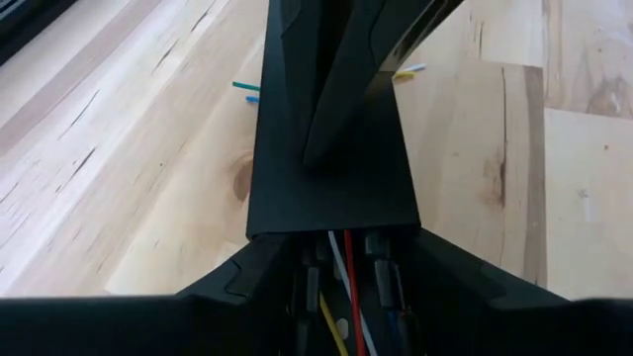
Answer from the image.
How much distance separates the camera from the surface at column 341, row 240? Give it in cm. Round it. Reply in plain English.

The estimated depth of the surface at column 341, row 240 from the camera is 11cm.

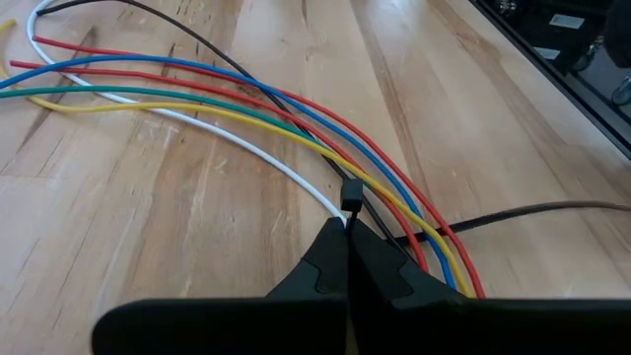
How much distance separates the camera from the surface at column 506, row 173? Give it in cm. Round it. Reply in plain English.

The estimated depth of the surface at column 506, row 173 from the camera is 15cm.

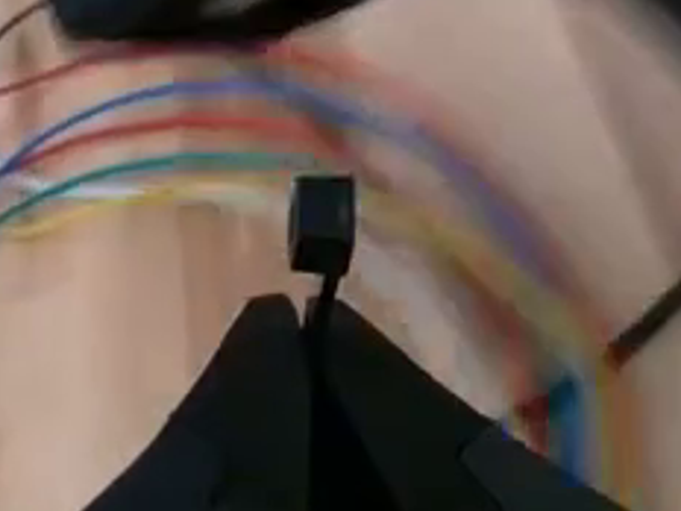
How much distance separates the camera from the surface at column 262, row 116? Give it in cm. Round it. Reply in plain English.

The estimated depth of the surface at column 262, row 116 from the camera is 25cm.

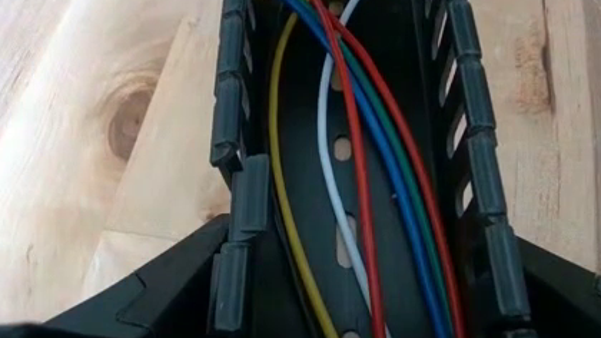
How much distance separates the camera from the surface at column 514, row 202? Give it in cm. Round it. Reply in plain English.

The estimated depth of the surface at column 514, row 202 from the camera is 11cm.

